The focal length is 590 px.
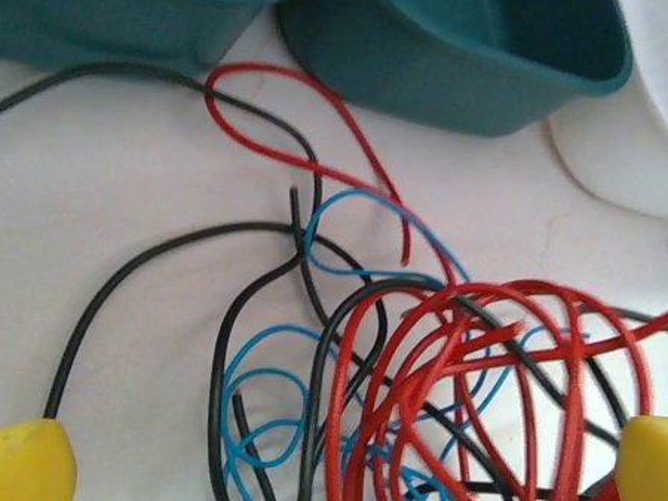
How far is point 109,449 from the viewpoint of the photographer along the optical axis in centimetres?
16.1

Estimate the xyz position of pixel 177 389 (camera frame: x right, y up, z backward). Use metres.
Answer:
(-0.047, -0.042, -0.176)

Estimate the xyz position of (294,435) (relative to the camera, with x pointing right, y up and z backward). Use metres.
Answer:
(-0.013, -0.060, -0.190)

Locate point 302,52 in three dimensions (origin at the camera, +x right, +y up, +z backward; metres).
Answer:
(-0.013, 0.081, -0.235)

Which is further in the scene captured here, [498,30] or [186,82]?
[498,30]

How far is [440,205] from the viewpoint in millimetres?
260

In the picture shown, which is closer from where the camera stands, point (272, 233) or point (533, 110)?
point (272, 233)

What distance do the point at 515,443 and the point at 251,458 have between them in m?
0.115

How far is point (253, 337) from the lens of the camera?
0.193m

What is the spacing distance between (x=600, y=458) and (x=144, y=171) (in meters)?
0.225

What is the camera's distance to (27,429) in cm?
8.7

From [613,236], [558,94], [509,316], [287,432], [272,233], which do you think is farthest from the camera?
[613,236]

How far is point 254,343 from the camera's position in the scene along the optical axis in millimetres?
191

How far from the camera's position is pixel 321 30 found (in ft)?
0.714

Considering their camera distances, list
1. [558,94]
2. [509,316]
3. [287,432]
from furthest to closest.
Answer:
[509,316] → [558,94] → [287,432]

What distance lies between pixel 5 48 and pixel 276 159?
94 mm

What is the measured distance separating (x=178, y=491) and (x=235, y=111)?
13.3cm

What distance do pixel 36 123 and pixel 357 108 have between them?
128 millimetres

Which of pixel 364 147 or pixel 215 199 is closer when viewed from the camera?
pixel 215 199

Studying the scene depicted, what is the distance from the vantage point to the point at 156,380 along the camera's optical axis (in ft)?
0.570

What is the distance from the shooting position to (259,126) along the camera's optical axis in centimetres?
22.4

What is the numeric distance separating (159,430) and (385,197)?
12.2cm

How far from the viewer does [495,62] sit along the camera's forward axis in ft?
0.678
